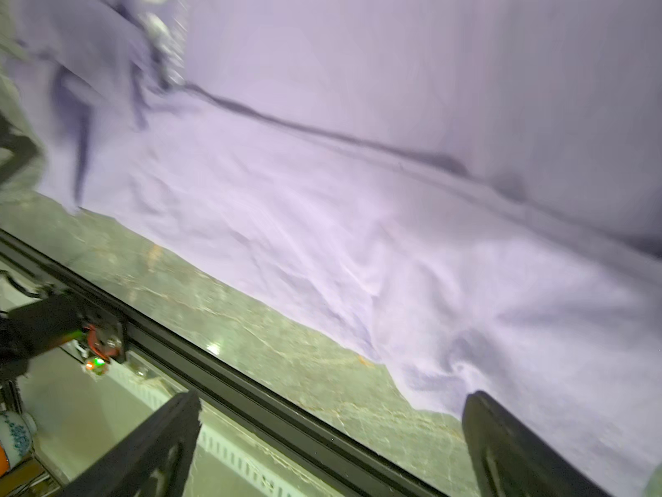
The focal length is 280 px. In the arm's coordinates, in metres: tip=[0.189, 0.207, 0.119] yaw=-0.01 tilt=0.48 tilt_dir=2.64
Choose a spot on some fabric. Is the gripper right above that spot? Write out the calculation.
Fabric: pixel (487, 295)
Spot straight below the gripper: (400, 287)
Offset right in the picture ~ 0.053 m
Offset up in the picture ~ 0.005 m (as if seen from straight overhead; perspective puts the point's pixel below the landing spot)
Picture right, in the arm's axes = (cos(yaw), sin(yaw)) = (cos(-0.01), sin(-0.01)) = (1.000, -0.010)
Picture up, in the arm's axes = (-sin(yaw), cos(yaw)) = (0.010, 1.000)
Move = offset right * picture right + offset up * picture up = 0.053 * (1.000, -0.010) + 0.005 * (0.010, 1.000) = (0.053, 0.004) m
New position = tip + move = (0.189, 0.207) + (0.053, 0.004) = (0.242, 0.211) m
Distance to move = sqrt(0.053**2 + 0.004**2) = 0.053 m
Lined up (within 0.02 m)? 0.053 >= 0.02, so no
